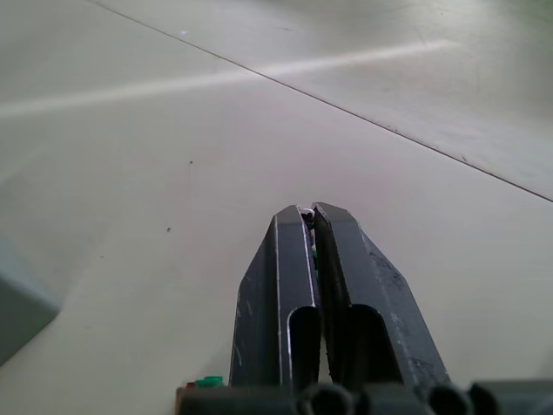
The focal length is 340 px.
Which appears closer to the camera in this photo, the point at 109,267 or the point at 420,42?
the point at 109,267

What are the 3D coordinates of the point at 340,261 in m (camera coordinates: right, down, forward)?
(0.013, 0.011, 0.069)

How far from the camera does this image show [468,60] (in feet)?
0.74

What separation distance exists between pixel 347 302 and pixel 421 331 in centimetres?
1.4

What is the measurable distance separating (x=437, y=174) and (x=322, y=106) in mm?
80

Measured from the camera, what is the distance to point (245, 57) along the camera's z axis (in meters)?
0.25

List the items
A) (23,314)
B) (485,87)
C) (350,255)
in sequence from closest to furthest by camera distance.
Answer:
(350,255)
(23,314)
(485,87)

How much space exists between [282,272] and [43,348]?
122 mm

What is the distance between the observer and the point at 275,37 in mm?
264

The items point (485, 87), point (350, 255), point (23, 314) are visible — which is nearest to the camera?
point (350, 255)

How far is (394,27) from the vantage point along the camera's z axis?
10.17 inches

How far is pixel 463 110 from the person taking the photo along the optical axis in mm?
197

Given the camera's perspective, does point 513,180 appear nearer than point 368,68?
Yes

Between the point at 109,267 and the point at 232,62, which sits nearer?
the point at 109,267

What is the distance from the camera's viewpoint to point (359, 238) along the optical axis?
74mm

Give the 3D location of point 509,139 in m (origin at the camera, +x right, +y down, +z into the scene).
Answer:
(0.125, -0.036, 0.181)

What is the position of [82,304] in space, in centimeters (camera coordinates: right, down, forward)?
(-8.2, 4.1, 14.2)

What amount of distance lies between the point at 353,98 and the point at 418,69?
54mm

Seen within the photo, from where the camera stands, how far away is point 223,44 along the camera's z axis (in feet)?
0.87

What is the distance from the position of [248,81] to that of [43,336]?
0.604ft

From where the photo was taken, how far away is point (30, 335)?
0.13 m

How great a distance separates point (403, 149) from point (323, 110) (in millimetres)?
54

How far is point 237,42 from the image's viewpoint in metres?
0.27
